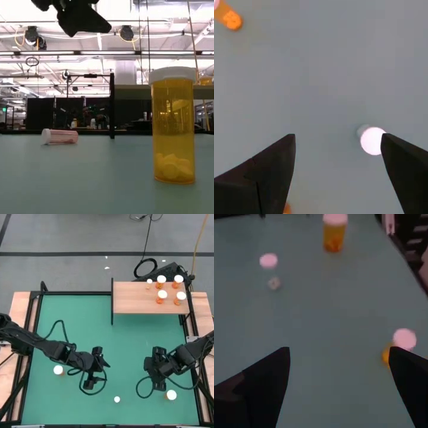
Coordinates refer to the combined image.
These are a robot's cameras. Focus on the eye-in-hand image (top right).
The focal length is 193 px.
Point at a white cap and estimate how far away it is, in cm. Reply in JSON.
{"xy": [372, 141], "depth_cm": 17.6}
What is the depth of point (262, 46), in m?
0.246
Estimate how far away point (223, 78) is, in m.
0.250
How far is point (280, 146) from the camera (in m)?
0.086
